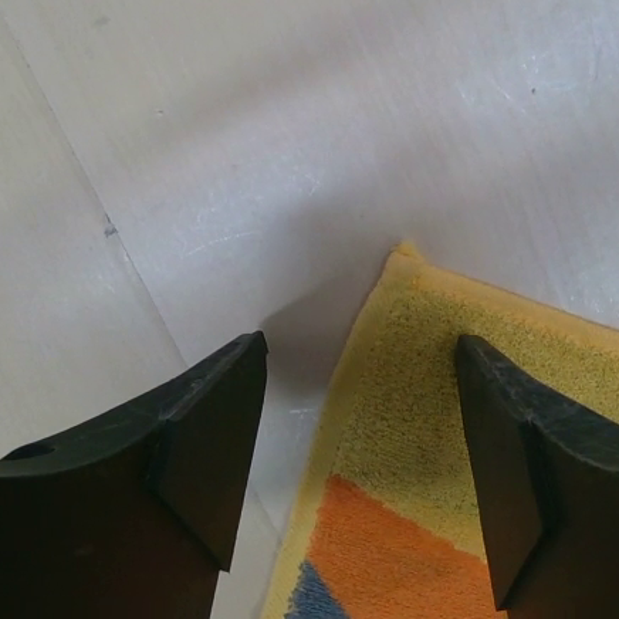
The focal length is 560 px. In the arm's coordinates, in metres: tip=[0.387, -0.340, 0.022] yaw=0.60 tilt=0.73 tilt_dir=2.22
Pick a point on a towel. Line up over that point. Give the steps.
Towel: pixel (382, 544)
Where the gripper would land: (360, 344)
Gap right in the picture ~ 0.004 m
Gap up in the picture ~ -0.063 m
Picture right, in the arm's axes = (cos(yaw), sin(yaw)) = (cos(0.60), sin(0.60)) = (0.825, 0.565)
Picture up, in the arm's axes = (-sin(yaw), cos(yaw)) = (-0.565, 0.825)
Move = gap right * picture right + gap up * picture up = 0.004 * (0.825, 0.565) + (-0.063) * (-0.565, 0.825) = (0.039, -0.050) m
New position = tip + move = (0.387, -0.340) + (0.039, -0.050) = (0.426, -0.390) m
Length of the move = sqrt(0.039**2 + (-0.050)**2) = 0.063 m
Lined up before the move (within 0.02 m)? 0.063 >= 0.02, so no
